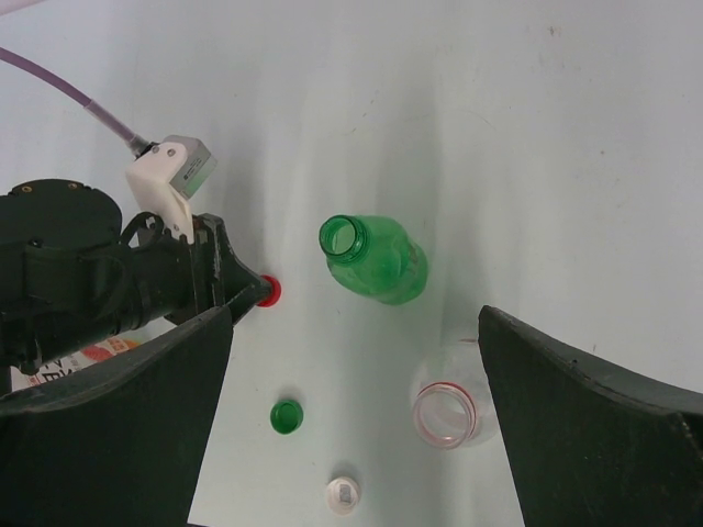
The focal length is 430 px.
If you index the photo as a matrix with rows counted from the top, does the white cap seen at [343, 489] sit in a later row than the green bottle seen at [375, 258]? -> yes
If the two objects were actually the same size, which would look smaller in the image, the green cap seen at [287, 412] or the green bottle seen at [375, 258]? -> the green cap
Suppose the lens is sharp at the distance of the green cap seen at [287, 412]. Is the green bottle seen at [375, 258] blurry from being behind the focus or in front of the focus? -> in front of the focus
